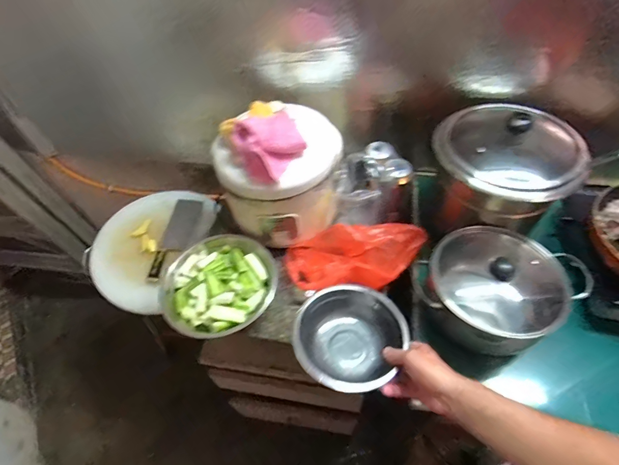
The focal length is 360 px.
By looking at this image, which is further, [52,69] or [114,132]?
[114,132]

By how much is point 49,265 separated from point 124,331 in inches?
19.74

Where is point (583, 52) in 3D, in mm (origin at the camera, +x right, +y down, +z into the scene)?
(665, -437, 878)

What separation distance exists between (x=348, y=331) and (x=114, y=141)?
3.220 ft

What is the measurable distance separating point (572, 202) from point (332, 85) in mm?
666

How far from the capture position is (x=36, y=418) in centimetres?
147.0

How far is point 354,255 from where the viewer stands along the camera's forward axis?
0.814m

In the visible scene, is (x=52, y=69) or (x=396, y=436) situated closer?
(x=52, y=69)

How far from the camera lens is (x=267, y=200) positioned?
0.715 m

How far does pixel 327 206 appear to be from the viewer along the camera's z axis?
82.0cm

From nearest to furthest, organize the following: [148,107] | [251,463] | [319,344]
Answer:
[319,344] → [148,107] → [251,463]

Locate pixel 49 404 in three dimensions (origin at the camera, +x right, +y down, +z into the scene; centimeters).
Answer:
(-111.3, 73.6, 154.7)

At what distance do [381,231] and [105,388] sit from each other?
64.30 inches

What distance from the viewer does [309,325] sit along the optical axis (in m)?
0.617

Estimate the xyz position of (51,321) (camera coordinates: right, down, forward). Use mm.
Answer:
(-1268, 436, 1773)

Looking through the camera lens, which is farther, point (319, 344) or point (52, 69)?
point (52, 69)

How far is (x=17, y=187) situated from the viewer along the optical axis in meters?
1.228

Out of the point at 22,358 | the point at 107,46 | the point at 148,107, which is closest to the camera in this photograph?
the point at 107,46

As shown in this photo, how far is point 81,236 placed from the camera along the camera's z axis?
148.0 centimetres

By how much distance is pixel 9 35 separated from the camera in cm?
92.0

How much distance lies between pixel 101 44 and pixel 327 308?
0.896m

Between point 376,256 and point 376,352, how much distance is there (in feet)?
0.683

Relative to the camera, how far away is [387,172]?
775 mm
